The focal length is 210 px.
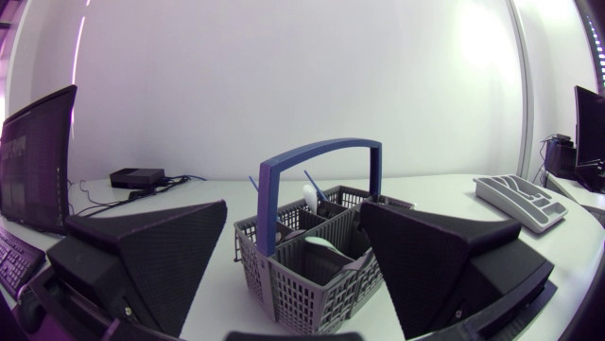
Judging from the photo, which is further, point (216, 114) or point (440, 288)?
point (216, 114)

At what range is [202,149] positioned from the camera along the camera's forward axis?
2.584 feet

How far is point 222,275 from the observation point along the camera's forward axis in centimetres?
29.9

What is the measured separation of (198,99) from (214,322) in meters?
0.744

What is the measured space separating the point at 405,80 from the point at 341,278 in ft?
2.699

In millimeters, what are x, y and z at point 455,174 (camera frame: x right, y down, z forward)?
(750, 94, 787)

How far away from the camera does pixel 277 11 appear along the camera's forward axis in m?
0.688

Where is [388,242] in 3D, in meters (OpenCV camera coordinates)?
(0.038, 0.035, 0.074)

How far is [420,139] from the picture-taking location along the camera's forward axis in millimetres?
791

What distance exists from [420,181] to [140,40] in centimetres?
135.0

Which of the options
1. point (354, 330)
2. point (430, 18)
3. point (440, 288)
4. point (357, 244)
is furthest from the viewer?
point (430, 18)

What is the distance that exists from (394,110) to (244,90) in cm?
58.2

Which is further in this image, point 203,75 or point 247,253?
point 203,75

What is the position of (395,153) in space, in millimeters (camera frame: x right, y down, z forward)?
(414, -3, 801)

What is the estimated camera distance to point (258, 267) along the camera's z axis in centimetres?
21.1

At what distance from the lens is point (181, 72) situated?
0.726m

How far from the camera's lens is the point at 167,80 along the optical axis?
0.730 meters

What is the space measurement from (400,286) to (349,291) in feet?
0.465

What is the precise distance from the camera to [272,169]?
176 mm

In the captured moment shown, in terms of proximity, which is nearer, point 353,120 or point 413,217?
point 413,217

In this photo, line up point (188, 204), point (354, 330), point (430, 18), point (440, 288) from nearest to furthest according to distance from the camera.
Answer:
point (440, 288) → point (354, 330) → point (188, 204) → point (430, 18)

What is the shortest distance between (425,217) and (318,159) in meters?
0.743

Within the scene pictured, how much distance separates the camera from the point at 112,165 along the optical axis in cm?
79.4
